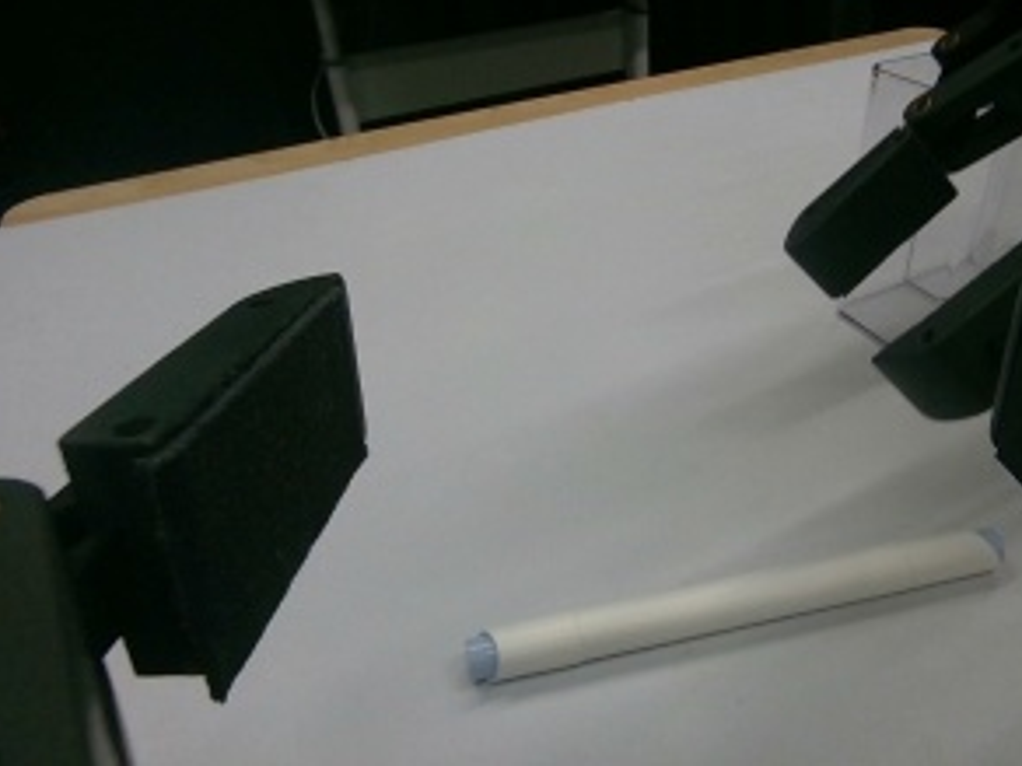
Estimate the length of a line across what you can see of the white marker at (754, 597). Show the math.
True size ~ 14.8 cm
Edge pixels: (471, 661), (1000, 543)
Apparent size = sqrt((1000 - 471)**2 + (661 - 543)**2) = 542 px
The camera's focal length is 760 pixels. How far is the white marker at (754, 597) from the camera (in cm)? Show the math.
Distance from the camera = focal length * true size / apparent size = 760 * 14.8 / 542 = 20.8 cm
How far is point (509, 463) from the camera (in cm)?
25.9
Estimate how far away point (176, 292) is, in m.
0.357
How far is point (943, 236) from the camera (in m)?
0.272
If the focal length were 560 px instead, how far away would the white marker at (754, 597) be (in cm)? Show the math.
Distance from the camera = focal length * true size / apparent size = 560 * 14.8 / 542 = 15.3 cm
